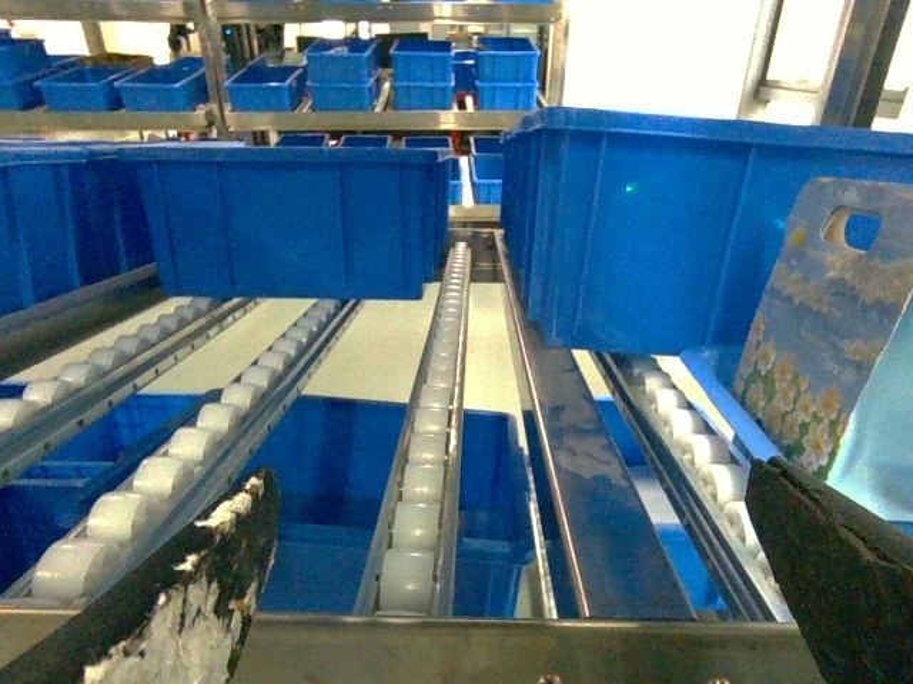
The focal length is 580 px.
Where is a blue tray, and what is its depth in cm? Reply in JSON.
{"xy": [645, 221], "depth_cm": 40.2}
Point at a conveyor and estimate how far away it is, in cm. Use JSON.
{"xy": [616, 613], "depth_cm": 21.6}
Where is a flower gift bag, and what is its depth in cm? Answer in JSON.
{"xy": [835, 302], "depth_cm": 28.0}
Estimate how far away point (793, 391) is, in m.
0.302
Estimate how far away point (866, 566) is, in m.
0.074
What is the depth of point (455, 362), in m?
0.498
